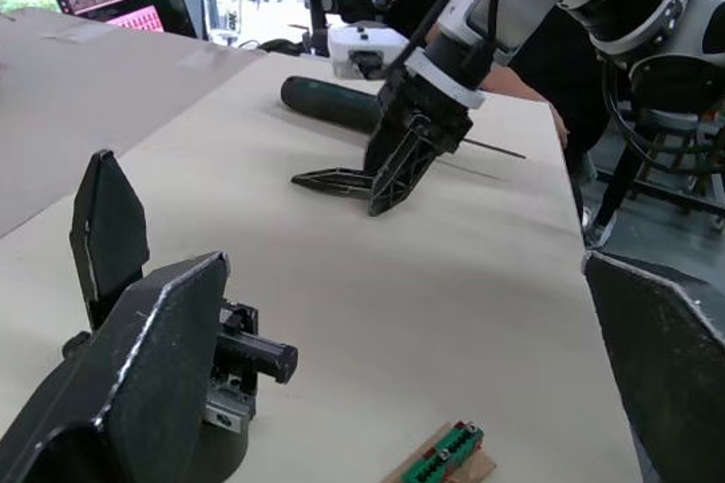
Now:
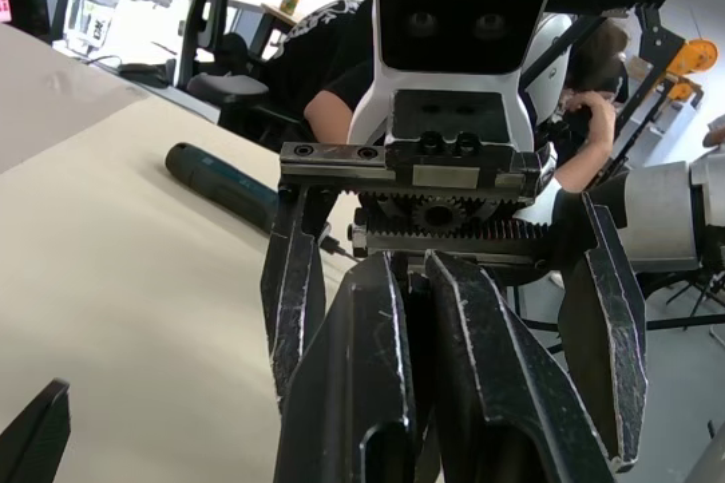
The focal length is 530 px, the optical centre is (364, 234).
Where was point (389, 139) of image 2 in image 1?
moved
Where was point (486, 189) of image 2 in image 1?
moved
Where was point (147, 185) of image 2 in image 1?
[270, 119]
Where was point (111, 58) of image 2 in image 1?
[249, 43]
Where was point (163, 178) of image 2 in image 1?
[283, 111]
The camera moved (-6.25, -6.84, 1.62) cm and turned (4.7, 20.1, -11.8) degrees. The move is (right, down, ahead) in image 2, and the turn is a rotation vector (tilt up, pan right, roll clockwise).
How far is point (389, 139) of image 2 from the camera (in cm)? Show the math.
Match in image 1: it moved, so can't triangulate
Estimated depth ≈ 14.0 cm
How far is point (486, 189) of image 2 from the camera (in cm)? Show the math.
Match in image 1: it moved, so can't triangulate
Estimated depth ≈ 14.2 cm
